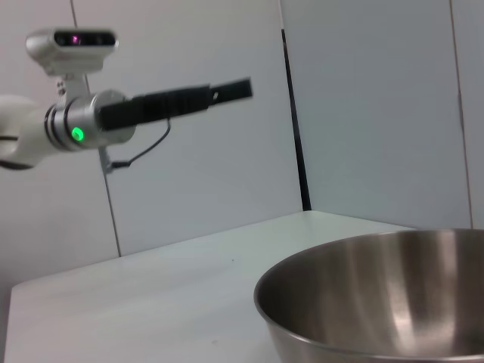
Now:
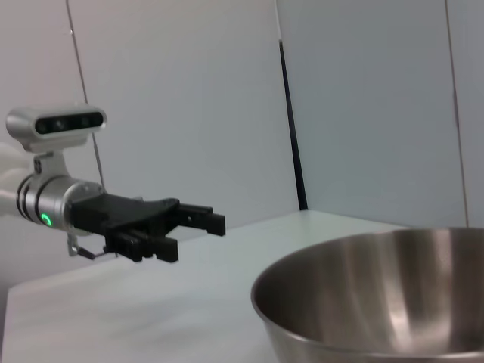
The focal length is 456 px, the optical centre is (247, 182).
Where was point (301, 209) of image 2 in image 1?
[304, 209]
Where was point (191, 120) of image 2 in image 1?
[195, 119]
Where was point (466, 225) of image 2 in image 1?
[471, 227]
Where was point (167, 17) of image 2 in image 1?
[172, 16]
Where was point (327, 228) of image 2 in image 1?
[330, 229]
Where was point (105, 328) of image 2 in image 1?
[108, 327]
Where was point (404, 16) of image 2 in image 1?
[410, 17]
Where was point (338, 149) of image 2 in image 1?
[341, 149]
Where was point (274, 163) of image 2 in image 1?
[277, 163]
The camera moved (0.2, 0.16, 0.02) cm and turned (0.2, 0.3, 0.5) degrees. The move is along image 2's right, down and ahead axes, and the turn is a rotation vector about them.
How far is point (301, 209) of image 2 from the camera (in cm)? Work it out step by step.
Match in image 1: (304, 209)
Lens distortion: small
Corrected for the turn = (304, 209) rotated by (-0.2, -0.3, -0.5) degrees = (302, 210)
Disparity in x = 302 − 301 = 1 px, too small to triangulate
Depth ≈ 102.1 cm
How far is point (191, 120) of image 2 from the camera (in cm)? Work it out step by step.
Match in image 1: (195, 119)
Lens distortion: small
Corrected for the turn = (195, 119) rotated by (-0.2, -0.3, -0.5) degrees = (192, 121)
Disparity in x = 192 − 191 = 1 px, too small to triangulate
Depth ≈ 88.8 cm
